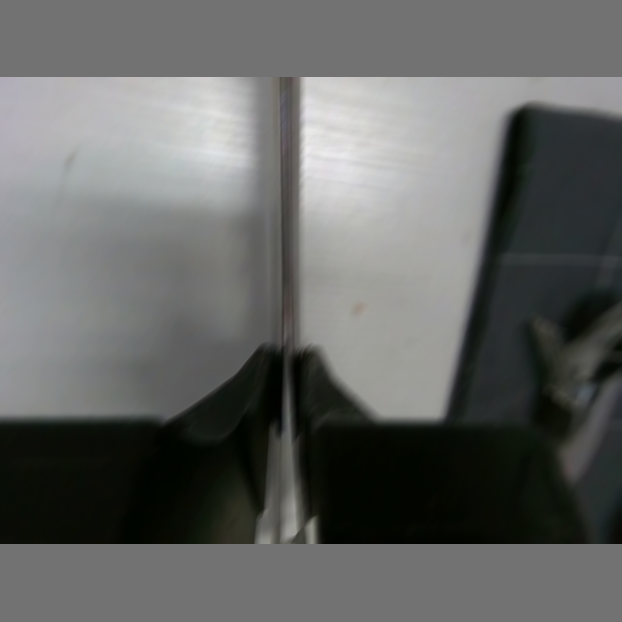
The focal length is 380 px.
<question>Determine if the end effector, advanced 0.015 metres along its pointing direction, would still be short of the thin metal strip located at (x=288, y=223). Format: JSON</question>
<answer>{"value": true}</answer>
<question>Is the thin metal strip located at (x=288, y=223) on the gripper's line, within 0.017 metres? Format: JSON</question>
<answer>{"value": false}</answer>
